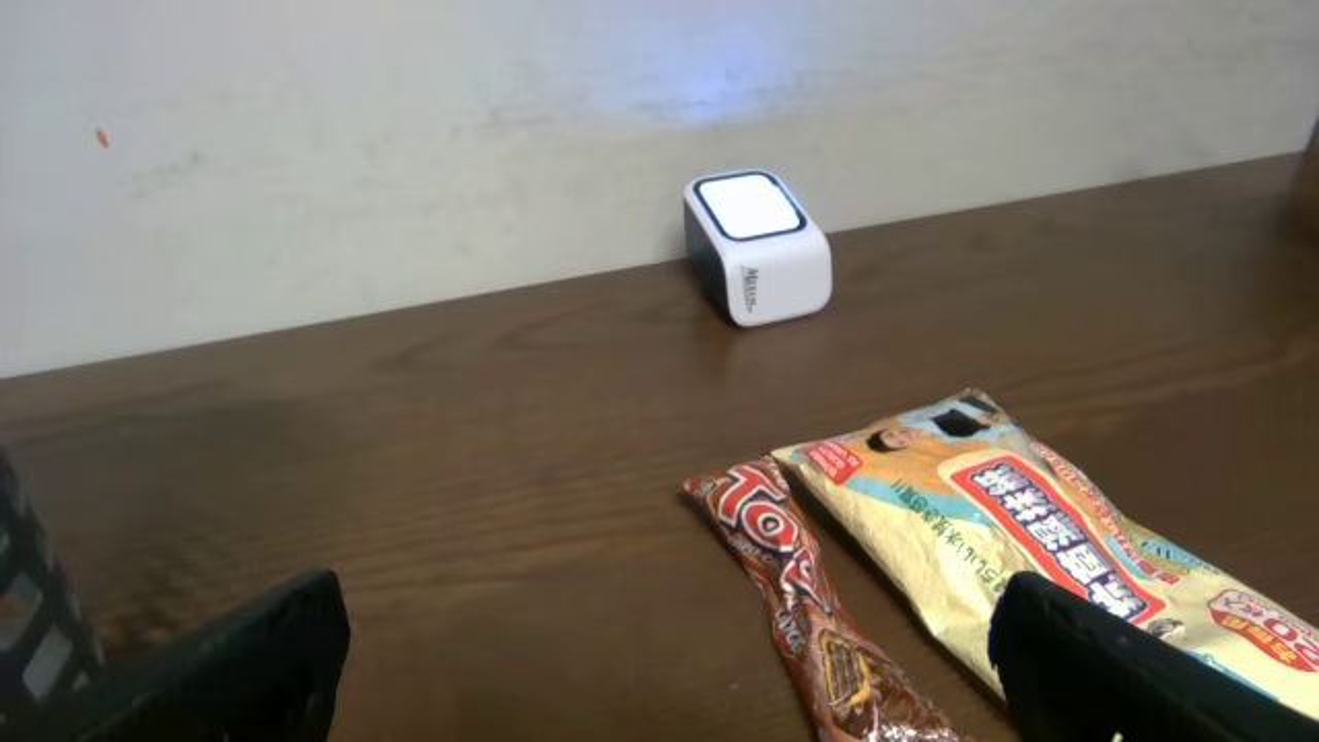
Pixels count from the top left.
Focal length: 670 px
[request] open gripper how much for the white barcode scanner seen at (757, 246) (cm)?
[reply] To grasp the white barcode scanner seen at (757, 246), the gripper must open about 10.2 cm.
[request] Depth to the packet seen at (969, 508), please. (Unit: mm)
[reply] Seen from the camera, the packet seen at (969, 508) lies at a depth of 282 mm.
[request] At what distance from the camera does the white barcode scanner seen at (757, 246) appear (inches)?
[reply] Seen from the camera, the white barcode scanner seen at (757, 246) lies at a depth of 19.5 in.
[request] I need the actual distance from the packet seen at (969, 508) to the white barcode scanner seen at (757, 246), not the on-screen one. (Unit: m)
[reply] The straight-line distance between the packet seen at (969, 508) and the white barcode scanner seen at (757, 246) is 0.268 m.
